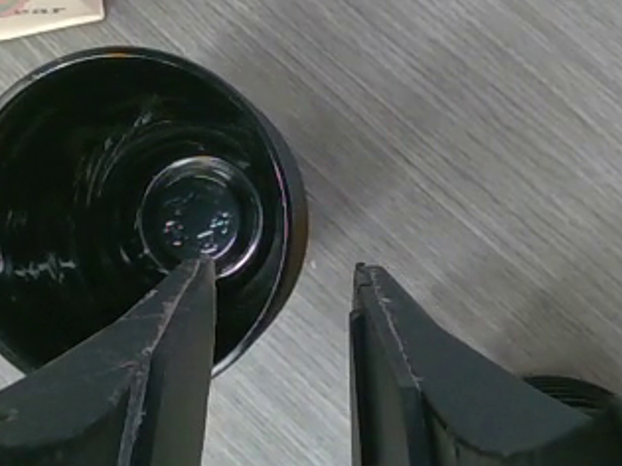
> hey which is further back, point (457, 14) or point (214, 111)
point (457, 14)
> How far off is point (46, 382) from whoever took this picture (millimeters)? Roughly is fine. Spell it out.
eighty-seven millimetres
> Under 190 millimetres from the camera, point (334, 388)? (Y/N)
N
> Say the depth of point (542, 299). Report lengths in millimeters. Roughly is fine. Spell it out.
three hundred nine millimetres
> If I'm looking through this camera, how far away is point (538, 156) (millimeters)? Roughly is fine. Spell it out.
three hundred six millimetres
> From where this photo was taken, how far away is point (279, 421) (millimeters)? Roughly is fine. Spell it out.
three hundred twenty millimetres
